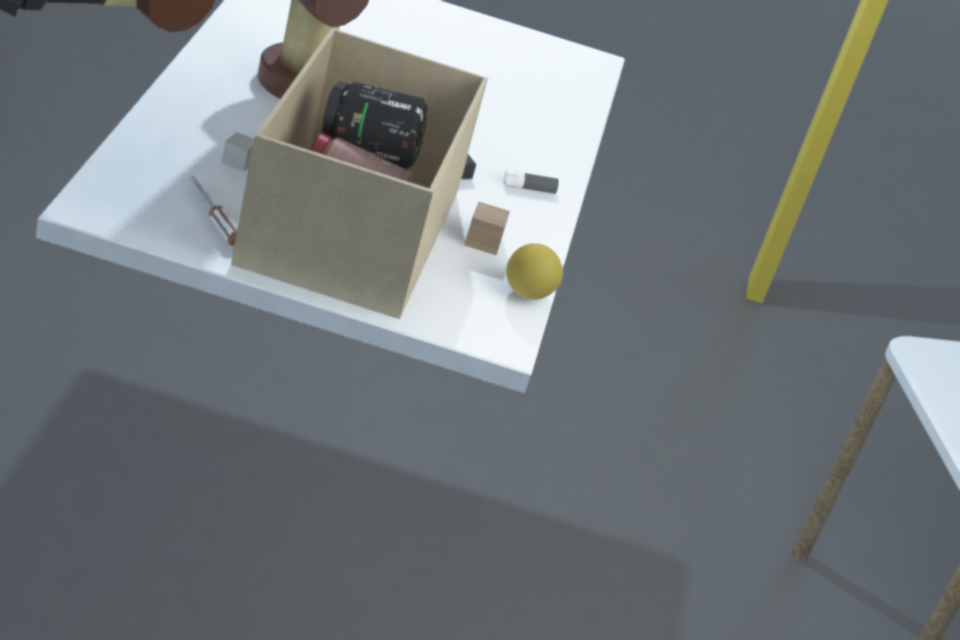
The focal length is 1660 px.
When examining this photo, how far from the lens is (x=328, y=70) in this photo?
204.4cm

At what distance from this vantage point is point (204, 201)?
76.37 inches

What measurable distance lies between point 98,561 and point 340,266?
33.03 inches

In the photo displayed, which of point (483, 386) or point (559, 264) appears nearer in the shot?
point (559, 264)

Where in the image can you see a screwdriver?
(217, 214)

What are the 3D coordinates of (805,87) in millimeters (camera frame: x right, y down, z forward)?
(861, -615, 4401)

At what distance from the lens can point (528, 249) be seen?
1.92 m

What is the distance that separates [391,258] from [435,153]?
29.6cm

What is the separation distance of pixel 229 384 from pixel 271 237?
1.05 m

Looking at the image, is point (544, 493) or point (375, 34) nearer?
point (375, 34)

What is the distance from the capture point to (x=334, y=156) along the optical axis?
1874mm

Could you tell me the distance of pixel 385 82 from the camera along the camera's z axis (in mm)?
2037

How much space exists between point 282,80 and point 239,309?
0.91m

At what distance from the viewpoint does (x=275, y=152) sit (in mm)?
1777

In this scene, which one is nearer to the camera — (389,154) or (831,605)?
(389,154)

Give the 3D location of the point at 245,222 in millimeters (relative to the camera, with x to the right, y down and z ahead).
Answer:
(-258, -107, 1832)

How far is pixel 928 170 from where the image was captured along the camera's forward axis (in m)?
4.17

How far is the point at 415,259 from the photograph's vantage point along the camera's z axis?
1.81 metres
